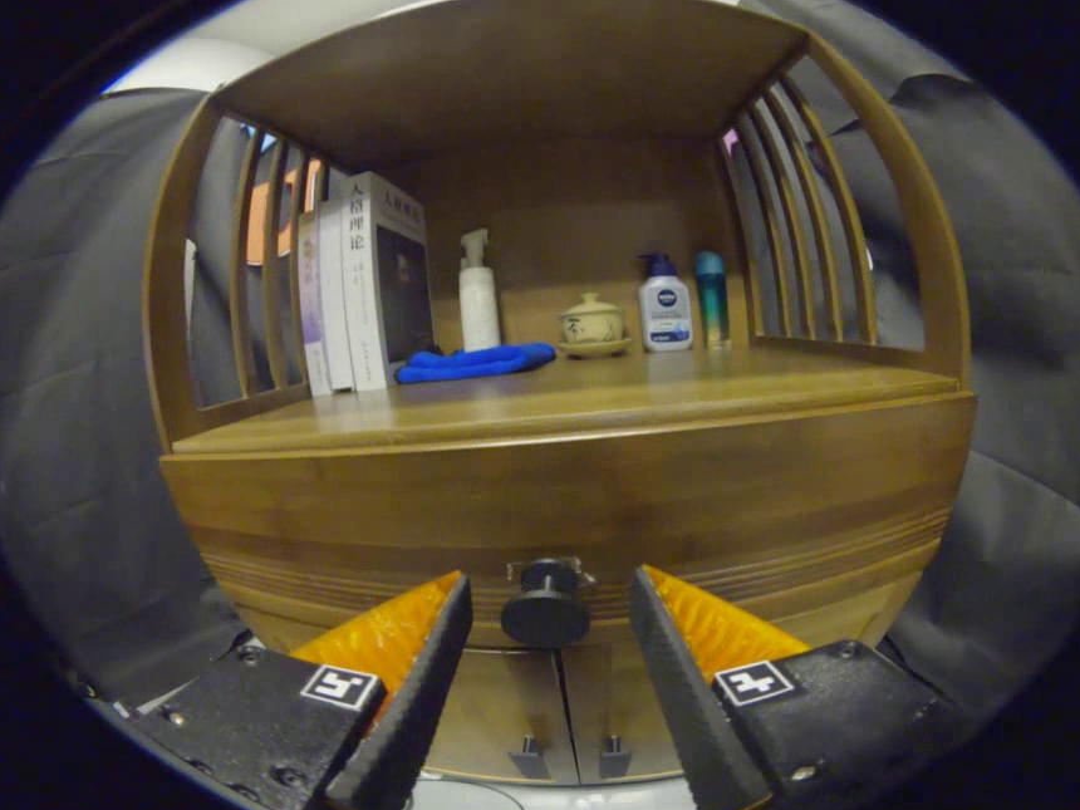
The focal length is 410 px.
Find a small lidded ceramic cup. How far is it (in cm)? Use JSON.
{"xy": [593, 327], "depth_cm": 42.3}
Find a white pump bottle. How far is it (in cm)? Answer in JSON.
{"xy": [477, 295], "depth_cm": 44.9}
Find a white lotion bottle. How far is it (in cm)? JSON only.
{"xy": [666, 304], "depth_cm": 45.0}
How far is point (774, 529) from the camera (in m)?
0.168
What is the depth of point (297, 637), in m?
0.205
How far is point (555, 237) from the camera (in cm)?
47.1
